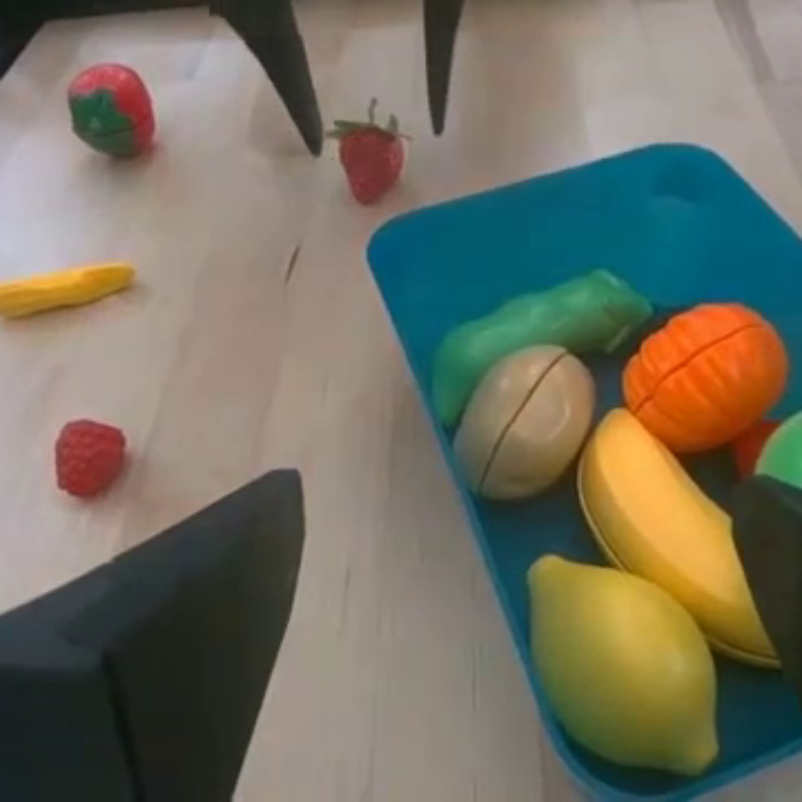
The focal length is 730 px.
(1) Counting pixel rows from the top of the image, which of the ridged orange toy at (705, 375) or the curved yellow banana at (660, 524) has the higher row index?
Solution: the curved yellow banana
(2) If the ridged orange toy at (705, 375) were slid straight up to the top edge of the photo, would it still be in the left half?
Solution: no
(3) Which vertical edge of the frame is not the closest one to the ridged orange toy at (705, 375), right or left?
Solution: left
(4) Poking the curved yellow banana at (660, 524) so it moves toward the image's vertical centre line: left or right side?
Solution: right
(5) To approach the shallow rectangular teal-blue plastic tupperware at (653, 214) from its side facing toward the gripper, should you come in from the right or left, in the camera's view?
Solution: left
(6) In the camera image, does the shallow rectangular teal-blue plastic tupperware at (653, 214) fail to be on the gripper's right?
Solution: no
